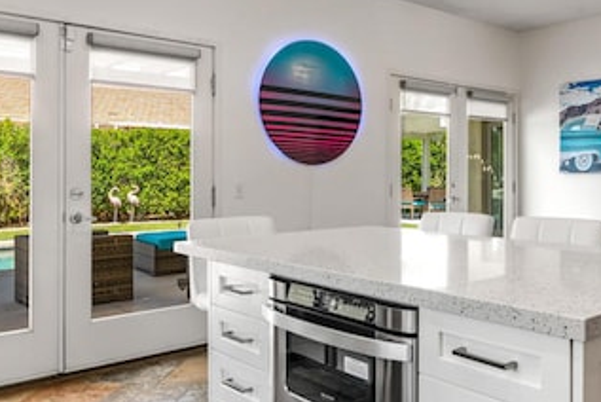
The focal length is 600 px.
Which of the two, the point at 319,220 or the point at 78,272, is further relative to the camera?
the point at 319,220

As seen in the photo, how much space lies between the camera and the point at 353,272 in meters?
1.63

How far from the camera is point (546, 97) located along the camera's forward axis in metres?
5.96

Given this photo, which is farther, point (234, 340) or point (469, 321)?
point (234, 340)

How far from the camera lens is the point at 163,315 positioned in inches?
166

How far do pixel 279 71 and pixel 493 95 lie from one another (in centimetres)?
262

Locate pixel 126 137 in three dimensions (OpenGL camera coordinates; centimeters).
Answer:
(-107, 41, -408)

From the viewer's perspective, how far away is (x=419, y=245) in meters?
2.23

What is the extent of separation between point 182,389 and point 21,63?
2043 millimetres

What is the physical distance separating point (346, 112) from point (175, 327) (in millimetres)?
2060

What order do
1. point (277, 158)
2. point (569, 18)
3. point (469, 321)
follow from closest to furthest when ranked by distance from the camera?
point (469, 321) → point (277, 158) → point (569, 18)

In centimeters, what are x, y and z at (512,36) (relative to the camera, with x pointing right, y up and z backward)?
(229, 178, -617)

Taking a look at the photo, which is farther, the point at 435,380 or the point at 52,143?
the point at 52,143

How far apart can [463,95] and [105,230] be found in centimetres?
353

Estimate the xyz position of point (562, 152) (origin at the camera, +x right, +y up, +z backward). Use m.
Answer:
(2.66, 0.49, -5.77)

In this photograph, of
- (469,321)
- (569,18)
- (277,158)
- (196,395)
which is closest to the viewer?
(469,321)

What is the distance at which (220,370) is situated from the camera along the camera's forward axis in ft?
7.47

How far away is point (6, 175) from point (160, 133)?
89cm

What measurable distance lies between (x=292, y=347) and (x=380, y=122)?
3.50 metres

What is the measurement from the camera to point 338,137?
492cm

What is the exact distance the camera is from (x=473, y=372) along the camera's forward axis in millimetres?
1280

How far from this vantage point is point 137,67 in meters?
4.09

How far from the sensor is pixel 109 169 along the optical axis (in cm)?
403
